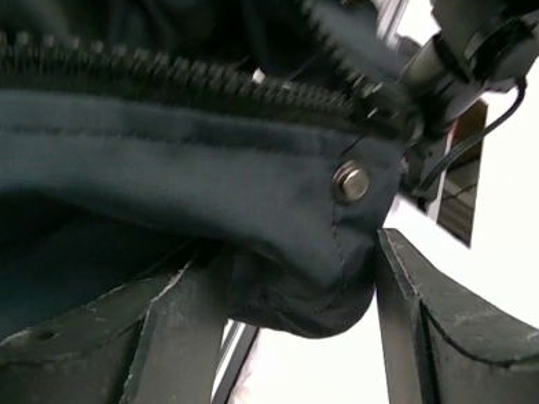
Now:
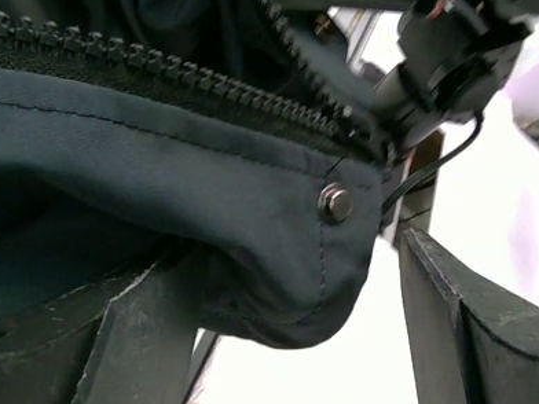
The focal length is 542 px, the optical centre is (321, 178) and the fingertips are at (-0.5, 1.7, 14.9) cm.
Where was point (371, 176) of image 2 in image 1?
[392, 153]
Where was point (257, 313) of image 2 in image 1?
[287, 303]
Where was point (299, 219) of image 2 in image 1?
[315, 204]
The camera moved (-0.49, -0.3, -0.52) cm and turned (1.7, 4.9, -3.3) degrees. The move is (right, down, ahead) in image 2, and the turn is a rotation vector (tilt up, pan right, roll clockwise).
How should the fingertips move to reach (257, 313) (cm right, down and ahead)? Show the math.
Same point in image 1: (287, 303)
Lens distortion: small
With the camera's turn undone = (287, 303) rotated by (-1.7, -4.9, 3.3) degrees = (232, 318)
Parallax in x = 232 - 257 = -25 px
Pixels from centre = 232 - 321 = -89 px
Depth = (focal length * move right - pixels from centre * move ahead) / parallax = (542 * (-0.49) - (-89) * (-0.52)) / (-25) = (-265.58 - 46.28) / (-25) = -311.86 / (-25) = 12.5 cm
Right of the camera = (x - centre x) * depth / focal length = (257 - 321) * 12.5 / 542 = -1.5 cm
Down from the camera = (y - centre y) * depth / focal length = (313 - 178) * 12.5 / 542 = 3.1 cm
From the fingertips = (right, down, depth) - fingertips = (-1.5, 3.1, 12.5) - (-0.5, 1.7, 14.9) = (-1.0, 1.4, -2.4) cm
If I closed now, would that point be between the fingertips? maybe
